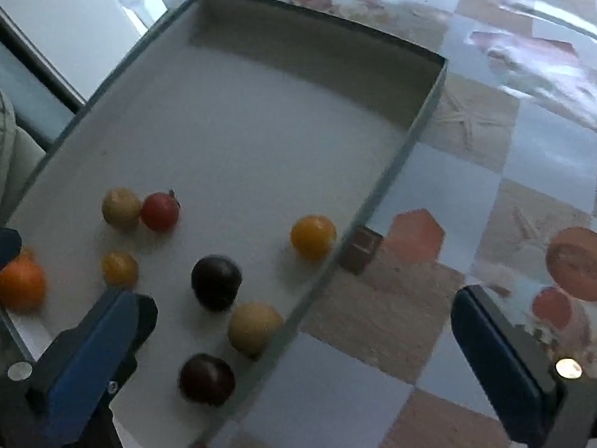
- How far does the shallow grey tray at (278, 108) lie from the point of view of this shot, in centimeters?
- 24.6 centimeters.
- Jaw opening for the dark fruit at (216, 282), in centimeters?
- 2.6 centimeters.
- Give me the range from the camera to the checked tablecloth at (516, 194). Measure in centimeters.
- 19.1 centimeters.
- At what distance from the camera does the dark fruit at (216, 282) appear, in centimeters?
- 18.1 centimeters.
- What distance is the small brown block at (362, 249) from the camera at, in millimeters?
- 198 millimeters.
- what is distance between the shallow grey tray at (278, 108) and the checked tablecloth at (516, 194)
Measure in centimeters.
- 16.0 centimeters.
